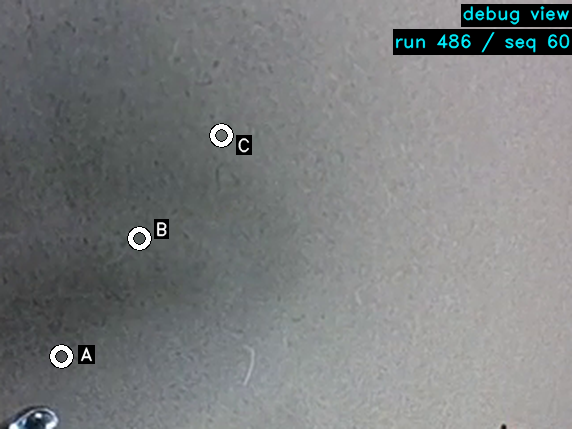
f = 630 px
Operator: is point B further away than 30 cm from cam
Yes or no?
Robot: No.
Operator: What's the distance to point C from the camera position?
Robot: 12.2 cm.
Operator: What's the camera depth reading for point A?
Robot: 10.7 cm.
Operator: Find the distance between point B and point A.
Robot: 2.7 cm.
